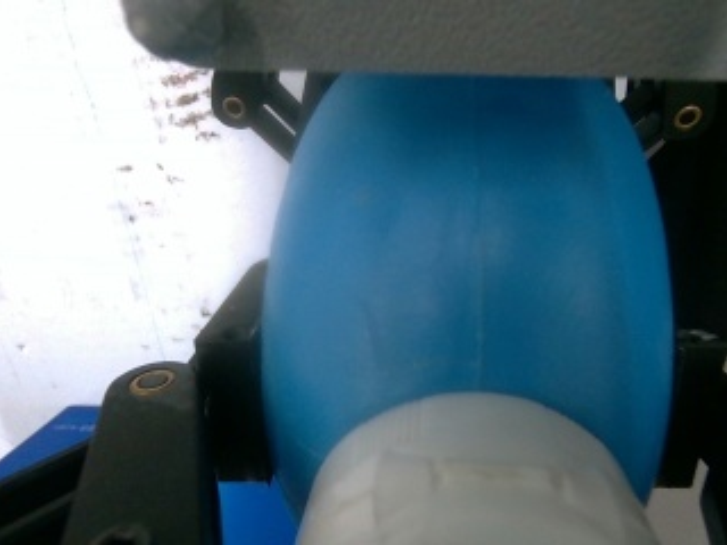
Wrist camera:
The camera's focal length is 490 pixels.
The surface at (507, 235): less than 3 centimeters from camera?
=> Nope.
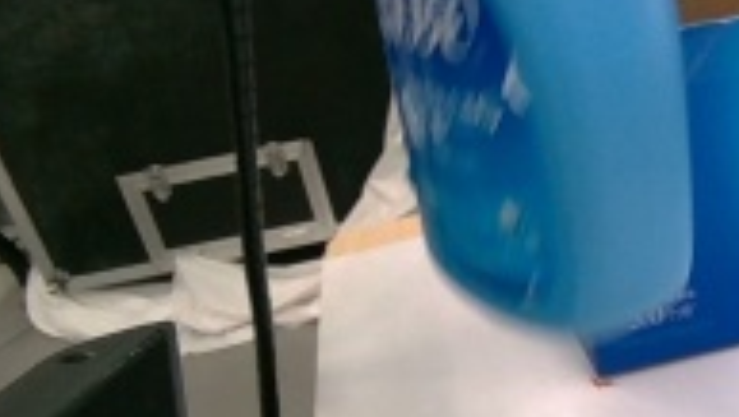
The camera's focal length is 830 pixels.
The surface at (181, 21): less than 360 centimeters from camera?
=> Yep.
